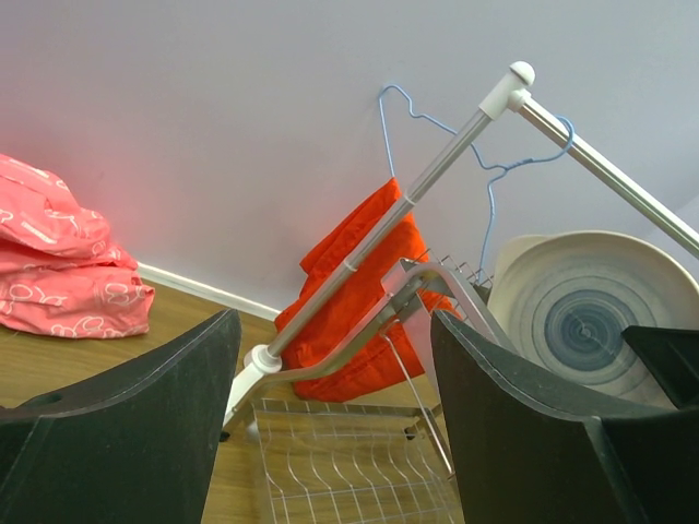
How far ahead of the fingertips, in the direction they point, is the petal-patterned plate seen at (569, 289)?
0.160 m
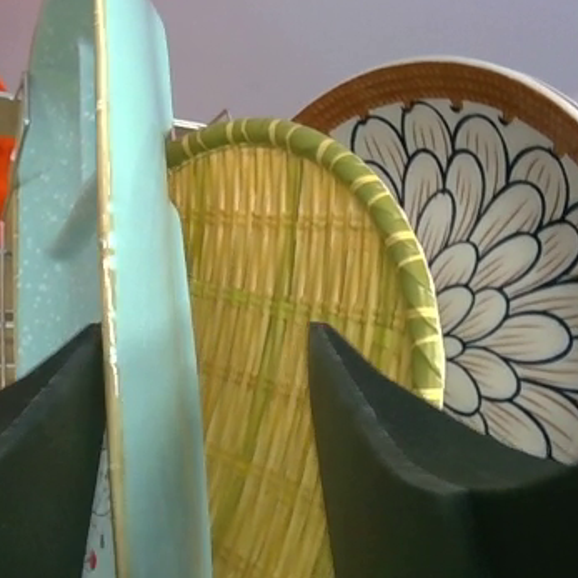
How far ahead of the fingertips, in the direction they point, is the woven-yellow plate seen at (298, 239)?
0.061 m
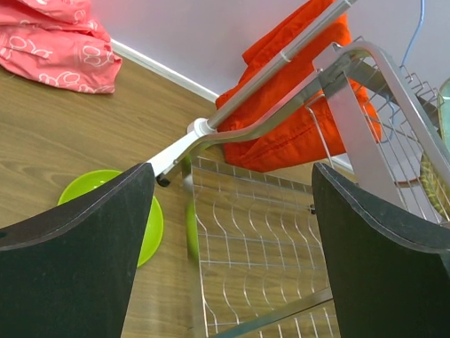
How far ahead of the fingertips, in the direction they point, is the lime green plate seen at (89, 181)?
0.182 m
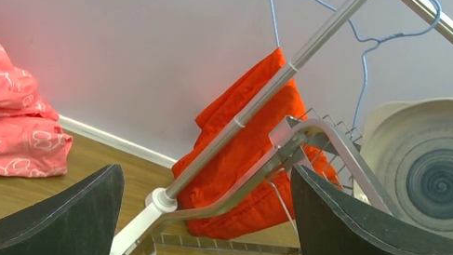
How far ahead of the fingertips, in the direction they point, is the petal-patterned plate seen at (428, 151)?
0.145 m
